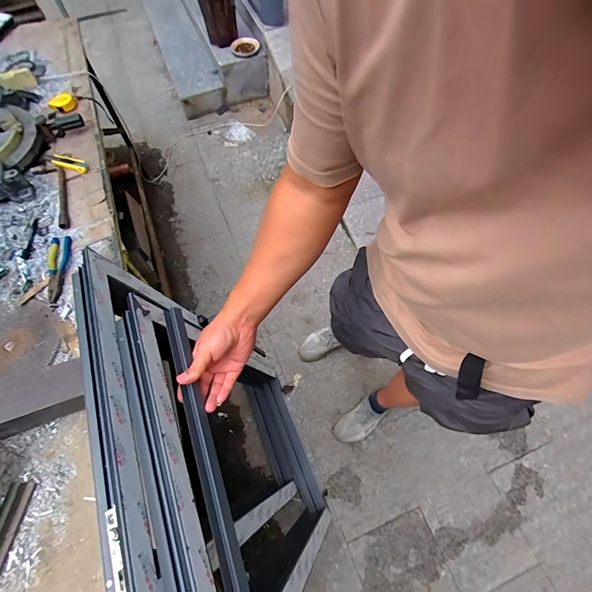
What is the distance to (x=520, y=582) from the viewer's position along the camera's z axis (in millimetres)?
1072

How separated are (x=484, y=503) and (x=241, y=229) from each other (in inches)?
63.07

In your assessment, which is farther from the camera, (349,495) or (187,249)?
(187,249)

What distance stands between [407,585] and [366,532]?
188mm

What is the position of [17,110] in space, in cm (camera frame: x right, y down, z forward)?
(-106.0, -70.3, 122.5)

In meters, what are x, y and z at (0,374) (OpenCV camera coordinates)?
(-0.678, 0.181, 0.740)

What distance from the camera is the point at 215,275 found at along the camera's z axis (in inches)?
64.10

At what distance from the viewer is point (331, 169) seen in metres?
0.365

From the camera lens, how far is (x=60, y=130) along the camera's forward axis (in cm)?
109.7

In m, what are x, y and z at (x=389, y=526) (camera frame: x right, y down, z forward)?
(0.333, 0.821, 1.150)

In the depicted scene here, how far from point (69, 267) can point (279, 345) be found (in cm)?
84.2

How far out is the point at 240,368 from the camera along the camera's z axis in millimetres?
564

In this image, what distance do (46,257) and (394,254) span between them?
0.942 m

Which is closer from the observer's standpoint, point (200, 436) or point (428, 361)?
point (200, 436)

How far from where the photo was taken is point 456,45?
19.9 centimetres

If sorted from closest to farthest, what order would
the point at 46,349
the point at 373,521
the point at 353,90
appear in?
1. the point at 353,90
2. the point at 46,349
3. the point at 373,521

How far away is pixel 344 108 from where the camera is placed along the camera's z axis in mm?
280

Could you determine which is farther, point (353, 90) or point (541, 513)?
point (541, 513)

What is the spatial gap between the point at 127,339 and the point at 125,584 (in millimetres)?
332

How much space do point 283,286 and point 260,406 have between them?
3.036 feet

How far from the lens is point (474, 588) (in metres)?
1.072

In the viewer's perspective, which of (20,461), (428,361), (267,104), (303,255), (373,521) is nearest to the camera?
(303,255)

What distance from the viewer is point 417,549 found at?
1.116 metres
